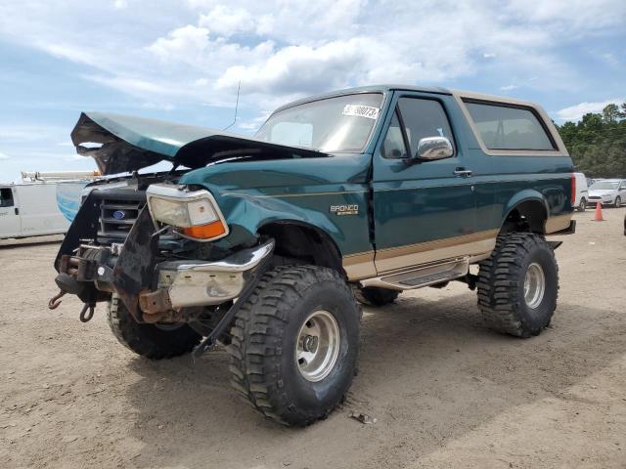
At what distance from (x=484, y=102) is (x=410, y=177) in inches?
68.6

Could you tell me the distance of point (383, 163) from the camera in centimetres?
412

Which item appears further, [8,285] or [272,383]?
[8,285]

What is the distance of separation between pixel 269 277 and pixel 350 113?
1.67 m

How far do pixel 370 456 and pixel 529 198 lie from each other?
344 centimetres

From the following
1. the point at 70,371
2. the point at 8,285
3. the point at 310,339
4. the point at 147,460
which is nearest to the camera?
the point at 147,460

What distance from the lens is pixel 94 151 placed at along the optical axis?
396cm

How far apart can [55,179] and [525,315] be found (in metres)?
17.2

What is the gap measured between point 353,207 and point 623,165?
177ft

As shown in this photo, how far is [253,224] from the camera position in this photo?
3209 mm

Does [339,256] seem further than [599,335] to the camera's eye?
No

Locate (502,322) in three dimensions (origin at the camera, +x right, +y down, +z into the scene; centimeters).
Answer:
(182, 85, 520)

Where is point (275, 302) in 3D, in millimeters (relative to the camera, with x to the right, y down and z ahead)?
(-228, 412, 3275)

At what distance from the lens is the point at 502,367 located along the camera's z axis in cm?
452

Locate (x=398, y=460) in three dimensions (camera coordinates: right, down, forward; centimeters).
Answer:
(48, 128, 306)

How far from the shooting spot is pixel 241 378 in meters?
3.23

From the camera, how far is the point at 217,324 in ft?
11.4

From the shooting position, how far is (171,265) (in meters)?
3.14

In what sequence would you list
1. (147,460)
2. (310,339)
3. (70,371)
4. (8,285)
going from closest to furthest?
1. (147,460)
2. (310,339)
3. (70,371)
4. (8,285)

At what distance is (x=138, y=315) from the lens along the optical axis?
3.24 m

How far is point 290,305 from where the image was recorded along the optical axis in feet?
10.8

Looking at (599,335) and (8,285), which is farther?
(8,285)

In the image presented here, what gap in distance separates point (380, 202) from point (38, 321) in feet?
15.1
